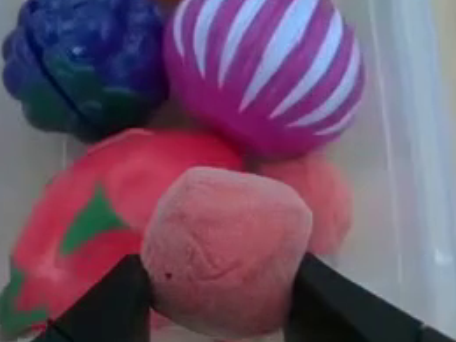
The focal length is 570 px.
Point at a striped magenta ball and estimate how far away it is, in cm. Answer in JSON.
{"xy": [265, 69], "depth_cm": 13.5}
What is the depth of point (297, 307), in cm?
9.2
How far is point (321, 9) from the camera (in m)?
0.138
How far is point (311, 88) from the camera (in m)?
0.135
